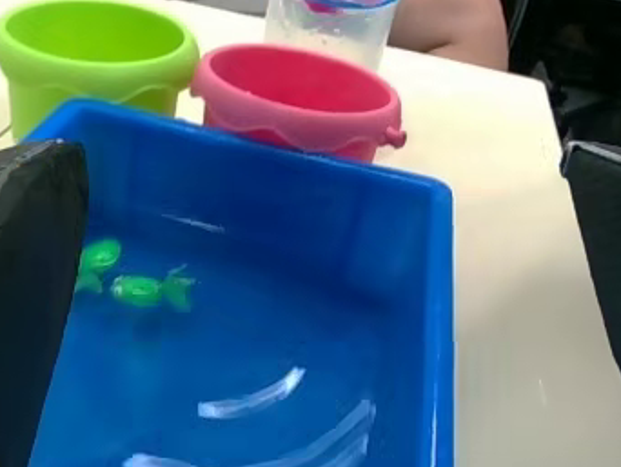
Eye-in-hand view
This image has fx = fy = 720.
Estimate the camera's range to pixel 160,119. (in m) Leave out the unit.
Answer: 0.345
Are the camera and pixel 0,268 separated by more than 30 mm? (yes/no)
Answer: Yes
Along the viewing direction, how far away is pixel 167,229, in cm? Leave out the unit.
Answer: 36.4
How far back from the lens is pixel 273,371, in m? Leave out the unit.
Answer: 0.312
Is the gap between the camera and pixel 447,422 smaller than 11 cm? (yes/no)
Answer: No
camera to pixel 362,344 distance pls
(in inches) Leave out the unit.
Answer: 13.3
